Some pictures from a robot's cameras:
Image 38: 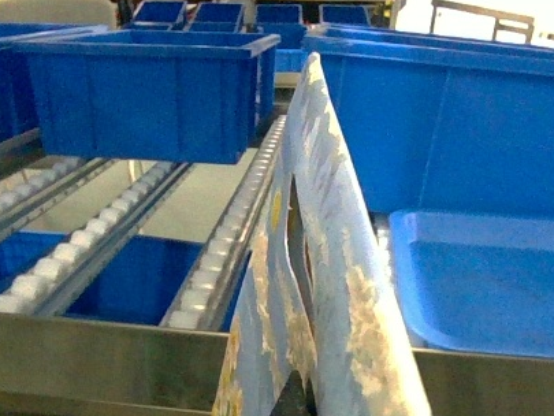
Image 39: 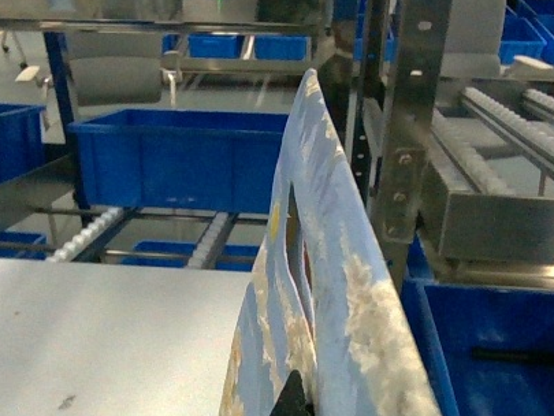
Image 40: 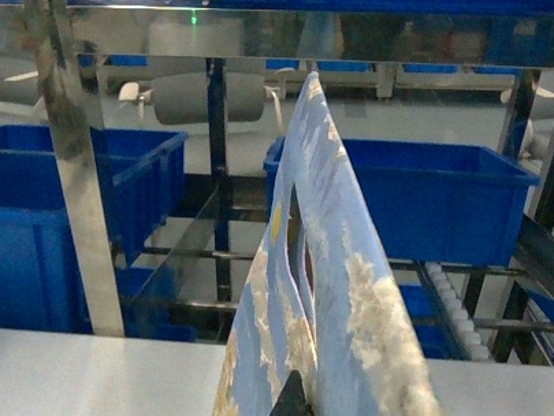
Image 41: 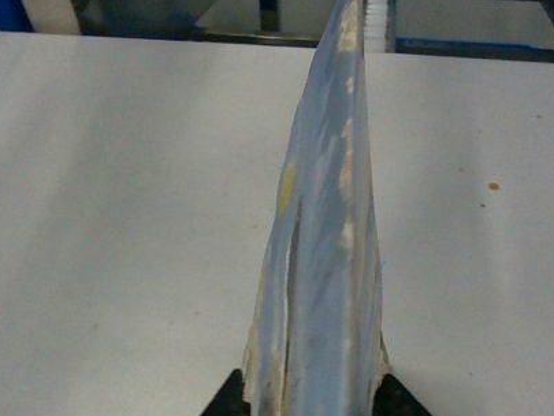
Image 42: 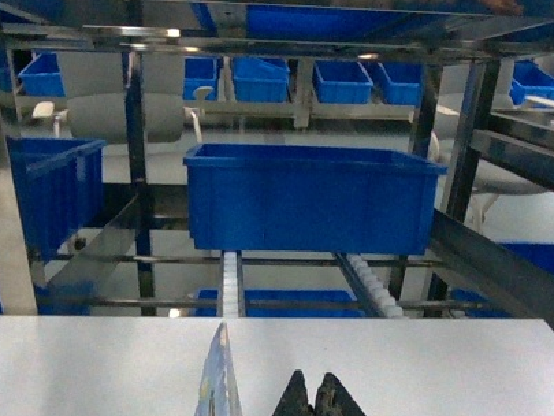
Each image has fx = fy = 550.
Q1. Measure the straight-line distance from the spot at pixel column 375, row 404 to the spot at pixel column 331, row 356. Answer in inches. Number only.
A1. 2.8

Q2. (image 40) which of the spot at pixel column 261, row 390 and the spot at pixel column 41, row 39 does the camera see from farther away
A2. spot at pixel column 41, row 39

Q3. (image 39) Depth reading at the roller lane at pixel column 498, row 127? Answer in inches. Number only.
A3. 41.8

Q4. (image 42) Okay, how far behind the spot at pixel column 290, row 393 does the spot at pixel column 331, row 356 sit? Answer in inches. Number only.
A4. 17.2

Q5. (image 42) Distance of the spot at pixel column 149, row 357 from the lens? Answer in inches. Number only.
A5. 20.1

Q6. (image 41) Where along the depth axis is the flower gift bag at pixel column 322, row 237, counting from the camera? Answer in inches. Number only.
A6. 3.6

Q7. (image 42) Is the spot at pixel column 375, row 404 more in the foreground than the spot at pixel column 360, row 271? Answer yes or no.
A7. yes

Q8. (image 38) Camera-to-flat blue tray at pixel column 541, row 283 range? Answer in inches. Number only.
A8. 19.2

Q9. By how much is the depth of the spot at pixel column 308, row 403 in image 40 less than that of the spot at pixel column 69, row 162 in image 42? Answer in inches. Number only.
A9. 34.6

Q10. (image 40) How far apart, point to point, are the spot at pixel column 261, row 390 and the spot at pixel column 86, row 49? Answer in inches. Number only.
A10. 15.5

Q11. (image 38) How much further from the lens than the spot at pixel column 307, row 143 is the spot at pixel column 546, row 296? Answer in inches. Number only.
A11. 12.8

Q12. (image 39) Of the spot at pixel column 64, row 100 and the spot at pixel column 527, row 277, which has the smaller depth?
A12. spot at pixel column 527, row 277

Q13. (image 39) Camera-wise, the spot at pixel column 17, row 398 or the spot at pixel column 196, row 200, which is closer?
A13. spot at pixel column 17, row 398

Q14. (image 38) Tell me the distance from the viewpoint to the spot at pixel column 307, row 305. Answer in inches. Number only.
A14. 4.4

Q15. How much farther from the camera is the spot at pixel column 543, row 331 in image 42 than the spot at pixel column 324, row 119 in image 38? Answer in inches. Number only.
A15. 18.0

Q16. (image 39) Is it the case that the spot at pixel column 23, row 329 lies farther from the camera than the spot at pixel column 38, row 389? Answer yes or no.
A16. yes

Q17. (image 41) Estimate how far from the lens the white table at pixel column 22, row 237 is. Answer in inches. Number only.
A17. 10.8

